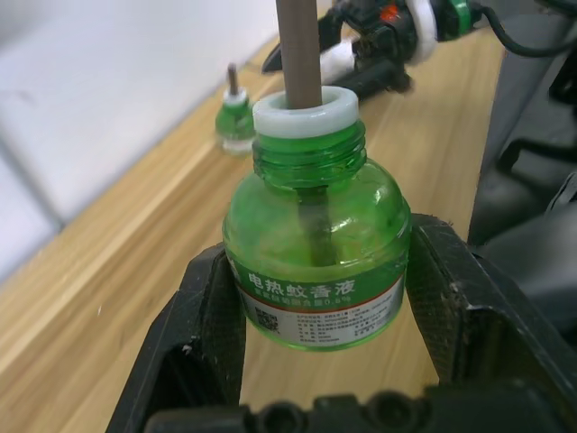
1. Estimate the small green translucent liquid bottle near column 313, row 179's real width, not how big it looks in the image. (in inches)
I'd put it at 1.7in.
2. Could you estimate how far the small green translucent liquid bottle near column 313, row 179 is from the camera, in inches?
It's about 2.8in away.
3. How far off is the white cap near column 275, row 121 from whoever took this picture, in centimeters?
About 6.7cm from the camera.
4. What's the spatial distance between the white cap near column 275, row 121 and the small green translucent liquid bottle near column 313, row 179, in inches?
0.5in or so.
